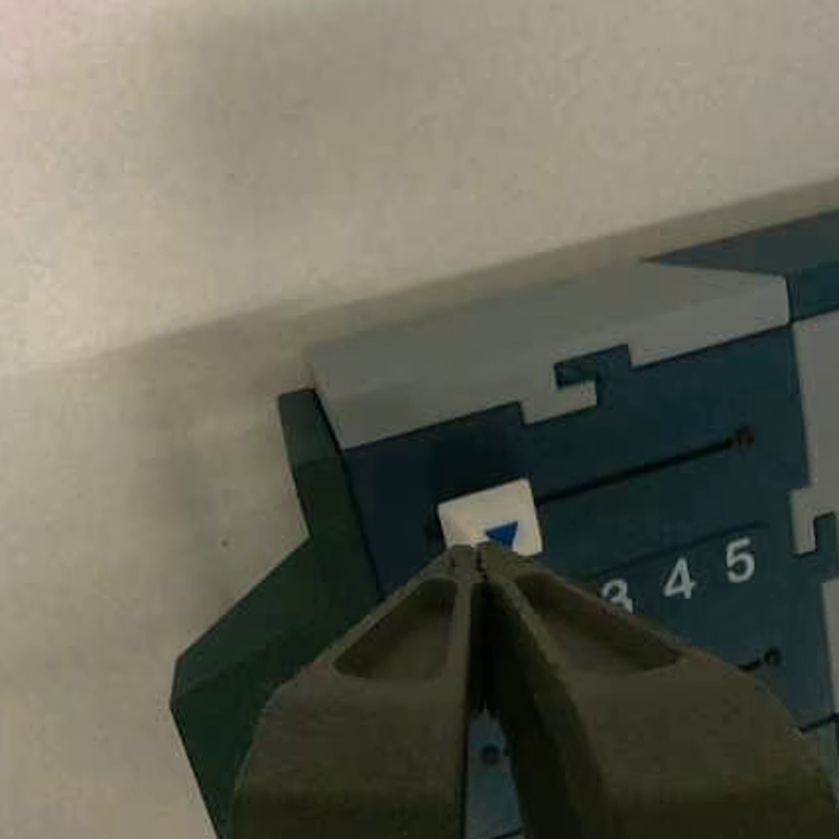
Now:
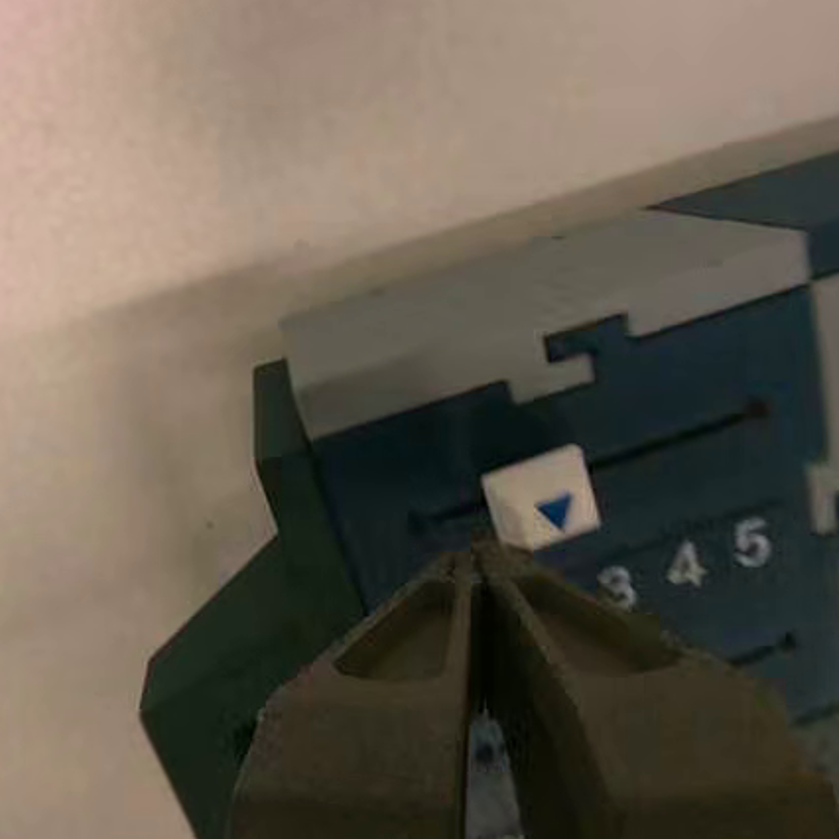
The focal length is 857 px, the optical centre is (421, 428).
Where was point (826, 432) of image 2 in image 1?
[807, 459]
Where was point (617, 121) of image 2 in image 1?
[616, 181]
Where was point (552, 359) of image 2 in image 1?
[561, 384]
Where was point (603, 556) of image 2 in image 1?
[599, 568]
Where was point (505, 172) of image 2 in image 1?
[513, 223]
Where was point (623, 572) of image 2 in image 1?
[621, 583]
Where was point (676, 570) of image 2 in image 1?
[669, 583]
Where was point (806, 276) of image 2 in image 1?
[788, 318]
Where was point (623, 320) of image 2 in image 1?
[626, 351]
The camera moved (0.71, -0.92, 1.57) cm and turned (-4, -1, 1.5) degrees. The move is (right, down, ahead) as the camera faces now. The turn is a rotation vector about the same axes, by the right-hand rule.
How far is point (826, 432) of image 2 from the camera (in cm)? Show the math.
In image 1: (807, 459)
Lens distortion: small
Corrected for the turn = (807, 459) rotated by (4, 1, -1.5) degrees = (825, 389)
Disparity in y = 389 − 432 = -43 px
Pixels from centre = 389 − 428 = -39 px
Depth = (focal length × move down − pixels from centre × move ahead) ÷ disparity = (857 × (-0.92) − (-39) × 1.57) ÷ (-43) = (-788.44 − (-61.23)) ÷ (-43) = -727.21 ÷ (-43) = 16.9 cm
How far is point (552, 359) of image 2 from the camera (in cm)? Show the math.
In image 1: (561, 384)
Lens distortion: small
Corrected for the turn = (561, 384) rotated by (4, 1, -1.5) degrees = (575, 320)
Disparity in y = 320 − 359 = -39 px
Pixels from centre = 320 − 428 = -108 px
Depth = (focal length × move down − pixels from centre × move ahead) ÷ disparity = (857 × (-0.92) − (-108) × 1.57) ÷ (-39) = (-788.44 − (-169.56)) ÷ (-39) = -618.88 ÷ (-39) = 15.9 cm
